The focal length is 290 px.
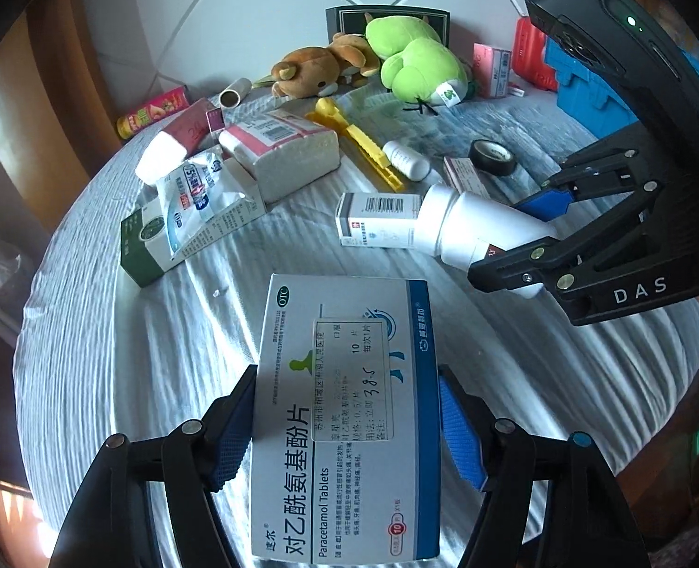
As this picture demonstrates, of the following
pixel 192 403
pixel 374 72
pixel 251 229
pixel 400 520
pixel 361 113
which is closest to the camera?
pixel 400 520

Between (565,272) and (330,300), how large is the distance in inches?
3.79

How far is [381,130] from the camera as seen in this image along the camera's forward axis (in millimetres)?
332

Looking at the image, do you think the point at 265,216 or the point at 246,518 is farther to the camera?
the point at 265,216

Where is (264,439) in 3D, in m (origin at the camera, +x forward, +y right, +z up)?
(0.089, -0.031, -0.056)

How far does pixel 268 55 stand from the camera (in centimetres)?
54.5

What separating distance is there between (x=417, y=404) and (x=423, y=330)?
0.100ft

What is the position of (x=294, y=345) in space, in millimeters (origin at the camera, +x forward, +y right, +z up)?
(109, -22, -24)

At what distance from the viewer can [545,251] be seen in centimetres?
9.8

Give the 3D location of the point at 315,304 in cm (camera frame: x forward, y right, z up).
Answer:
(11.8, -1.4, -0.8)

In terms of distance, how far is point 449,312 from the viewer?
18.0 cm

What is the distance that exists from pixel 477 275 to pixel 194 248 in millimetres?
221

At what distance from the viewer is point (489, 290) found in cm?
14.1

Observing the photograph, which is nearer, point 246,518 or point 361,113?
point 246,518

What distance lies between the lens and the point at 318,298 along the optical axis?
0.119m

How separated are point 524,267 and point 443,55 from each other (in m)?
0.404

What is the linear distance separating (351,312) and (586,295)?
9.0 cm

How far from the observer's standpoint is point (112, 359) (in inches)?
6.38

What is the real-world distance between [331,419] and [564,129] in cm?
61.5

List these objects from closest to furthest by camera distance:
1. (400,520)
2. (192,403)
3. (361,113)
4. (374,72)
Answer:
(400,520), (192,403), (361,113), (374,72)

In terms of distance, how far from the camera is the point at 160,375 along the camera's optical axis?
165mm

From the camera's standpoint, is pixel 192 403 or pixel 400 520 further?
pixel 192 403

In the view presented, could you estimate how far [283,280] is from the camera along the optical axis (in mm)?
123
